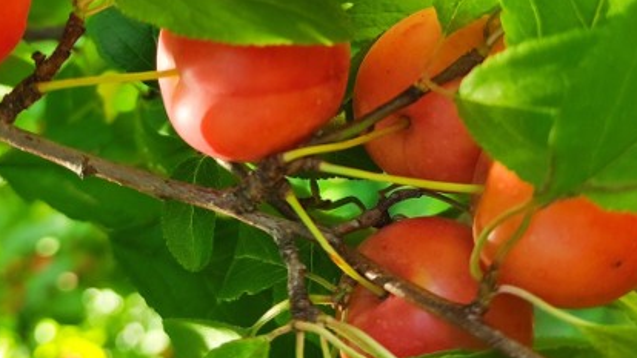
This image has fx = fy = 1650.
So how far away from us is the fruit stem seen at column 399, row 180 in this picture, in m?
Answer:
Depth: 0.234 m.
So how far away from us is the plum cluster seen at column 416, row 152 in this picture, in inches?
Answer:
Close to 9.7 in.
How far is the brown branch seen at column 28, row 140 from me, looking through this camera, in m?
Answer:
Depth: 0.247 m.
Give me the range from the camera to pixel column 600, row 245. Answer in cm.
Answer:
Estimated at 21.8 cm.
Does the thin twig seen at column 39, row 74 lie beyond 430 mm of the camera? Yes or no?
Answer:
no
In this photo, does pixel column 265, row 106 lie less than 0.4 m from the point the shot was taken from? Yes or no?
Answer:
yes
